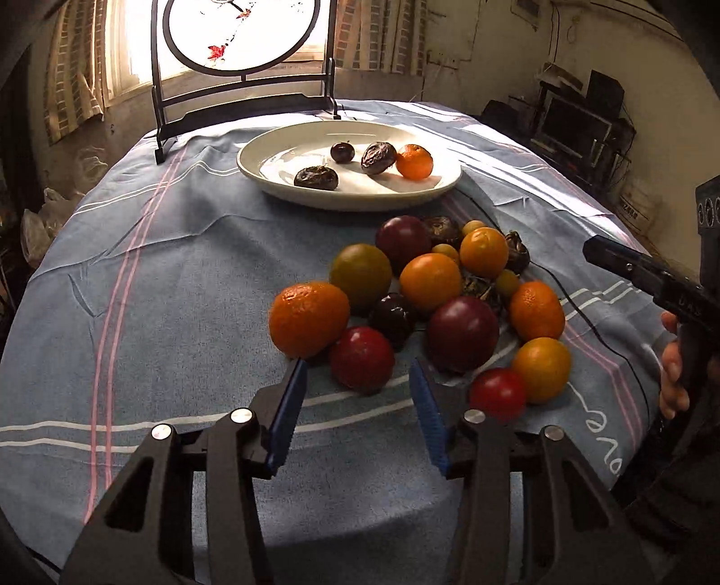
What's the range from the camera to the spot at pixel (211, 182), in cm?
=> 26.5
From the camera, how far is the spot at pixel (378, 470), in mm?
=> 105
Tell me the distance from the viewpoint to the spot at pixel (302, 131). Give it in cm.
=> 34.7
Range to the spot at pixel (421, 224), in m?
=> 0.188
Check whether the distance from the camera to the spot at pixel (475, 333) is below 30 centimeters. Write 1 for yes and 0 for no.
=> 1
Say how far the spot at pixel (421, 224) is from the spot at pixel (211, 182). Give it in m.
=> 0.238
